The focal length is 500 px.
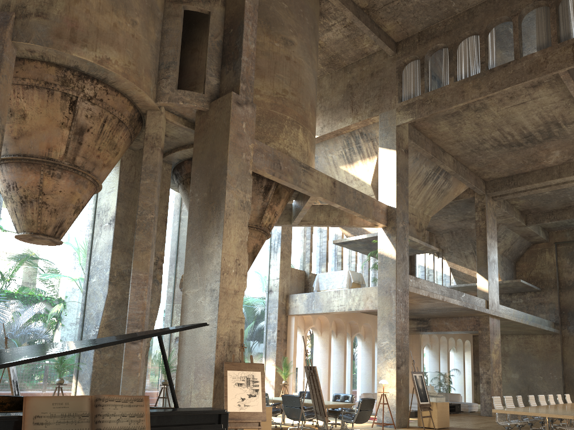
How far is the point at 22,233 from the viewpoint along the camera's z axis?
9060mm

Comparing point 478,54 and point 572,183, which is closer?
point 478,54

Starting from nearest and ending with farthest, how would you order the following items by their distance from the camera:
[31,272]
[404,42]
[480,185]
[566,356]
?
[404,42]
[480,185]
[566,356]
[31,272]

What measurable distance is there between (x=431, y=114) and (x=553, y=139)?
5.36 m

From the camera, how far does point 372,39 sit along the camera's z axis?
53.2ft

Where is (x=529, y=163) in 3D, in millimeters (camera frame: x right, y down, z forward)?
(9010, -1884, 18962)

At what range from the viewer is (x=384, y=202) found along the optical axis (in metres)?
15.0

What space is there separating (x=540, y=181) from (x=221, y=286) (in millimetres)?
15428

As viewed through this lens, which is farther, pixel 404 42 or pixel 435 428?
pixel 404 42

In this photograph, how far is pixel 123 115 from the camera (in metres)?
9.76

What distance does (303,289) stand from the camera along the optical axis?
59.5 ft

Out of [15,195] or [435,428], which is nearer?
[15,195]

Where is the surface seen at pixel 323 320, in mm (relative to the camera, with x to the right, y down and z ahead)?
(1374, 3942, 18359)

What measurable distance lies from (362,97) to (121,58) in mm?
9300

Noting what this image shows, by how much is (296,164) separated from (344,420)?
603cm

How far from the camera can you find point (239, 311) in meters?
8.70

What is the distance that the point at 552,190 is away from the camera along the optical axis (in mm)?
21430

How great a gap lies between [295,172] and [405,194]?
4.67 metres

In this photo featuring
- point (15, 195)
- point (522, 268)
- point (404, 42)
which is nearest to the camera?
point (15, 195)

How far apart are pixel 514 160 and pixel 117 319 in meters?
15.1

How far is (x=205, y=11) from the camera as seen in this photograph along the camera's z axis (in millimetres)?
10567

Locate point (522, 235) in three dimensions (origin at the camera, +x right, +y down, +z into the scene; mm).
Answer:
(12251, 1075, 26021)

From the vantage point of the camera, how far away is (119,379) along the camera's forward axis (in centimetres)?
1078
